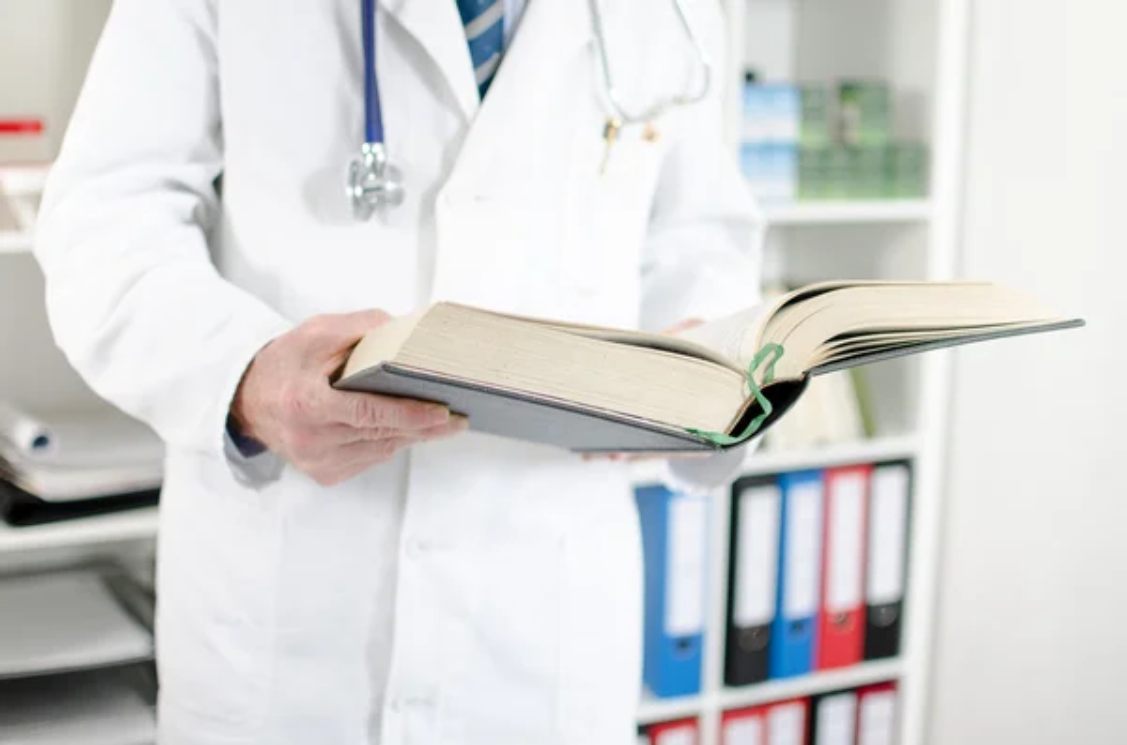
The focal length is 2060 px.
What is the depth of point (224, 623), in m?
1.444
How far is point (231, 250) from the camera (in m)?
1.423
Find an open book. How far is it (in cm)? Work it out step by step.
Position in the image: (673, 366)
Opposite edges: (340, 389), (1079, 321)
Span in the image = √((1079 - 340)² + (389 - 321)²) = 742 px
Physical span ≈ 40.5 cm
Depth = focal length × physical span / span in the image = 2060 × 40.5 / 742 = 112.4 cm
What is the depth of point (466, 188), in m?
1.403
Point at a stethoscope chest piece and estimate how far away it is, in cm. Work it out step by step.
Position in the image: (372, 181)
Opposite edges: (369, 218), (374, 143)
Span in the image = √((374 - 369)² + (218 - 143)²) = 75 px
Physical span ≈ 5.1 cm
Depth = focal length × physical span / span in the image = 2060 × 5.1 / 75 = 140.1 cm
